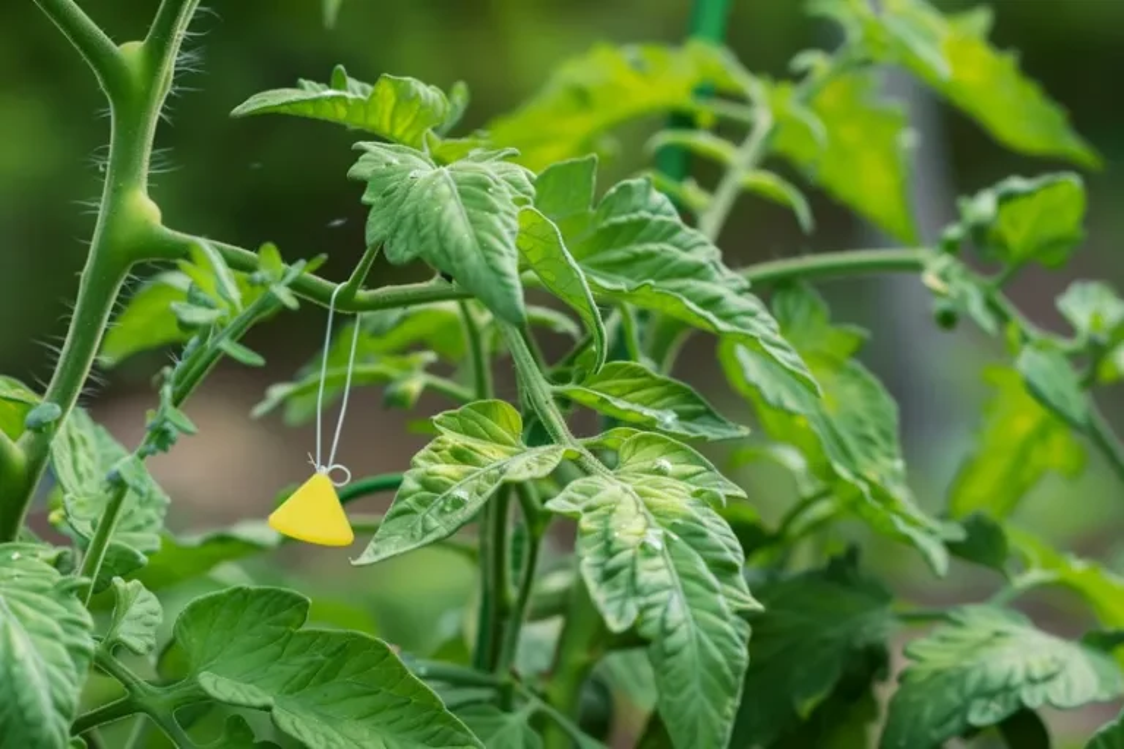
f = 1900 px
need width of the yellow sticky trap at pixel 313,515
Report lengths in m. 0.018 m
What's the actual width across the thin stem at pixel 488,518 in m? 0.007 m
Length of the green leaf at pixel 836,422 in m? 0.097 m
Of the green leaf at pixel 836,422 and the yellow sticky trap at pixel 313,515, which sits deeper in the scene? the green leaf
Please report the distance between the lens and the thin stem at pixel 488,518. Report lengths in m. 0.554 m
